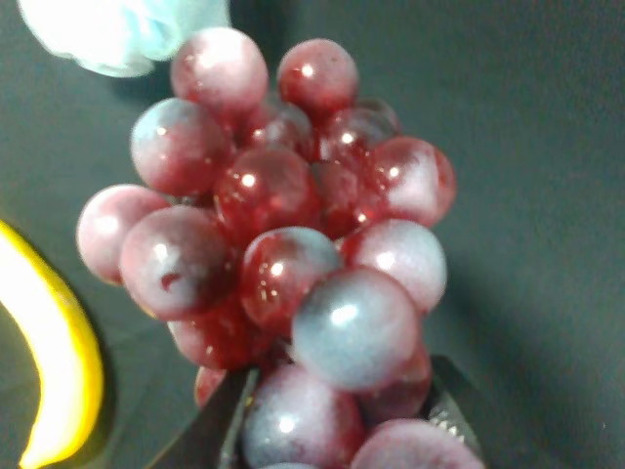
Determine whether the puff located at <118, 33> or pixel <53, 72> is closer to the camera.
A: pixel <53, 72>
B: the puff located at <118, 33>
Answer: B
Depth of pixel <98, 103> from the viewer?
A: 96 mm
B: 202 mm
C: 429 mm
D: 45 mm
Answer: C
Distance of pixel <20, 224> from the lens?
A: 209 mm
B: 103 mm
C: 50 mm
D: 426 mm
Answer: D
Which has the larger distance to the camera, pixel <545, 117> or pixel <213, 21>?
A: pixel <545, 117>
B: pixel <213, 21>
Answer: A
Can you tell if pixel <597, 431> is more than 980 mm away from the camera?
A: Yes
B: No
Answer: B
How far is pixel <545, 117> located from the puff located at <118, 33>?
A: 586 mm
B: 282 mm
C: 135 mm
D: 1219 mm
Answer: B
What distance is pixel <152, 351> from the camera at?
A: 688 mm
B: 1875 mm
C: 1136 mm
D: 417 mm
Answer: D
How far apart are pixel <597, 431> and pixel <98, 103> in real space, point to point?
A: 120 mm
B: 222 mm
C: 411 mm
Answer: C
